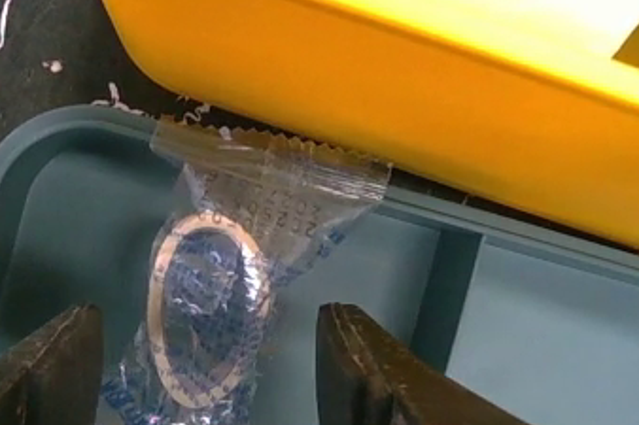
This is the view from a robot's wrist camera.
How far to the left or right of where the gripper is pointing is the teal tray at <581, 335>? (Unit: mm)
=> 96 millimetres right.
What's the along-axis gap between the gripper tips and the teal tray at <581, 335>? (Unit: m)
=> 0.020 metres.
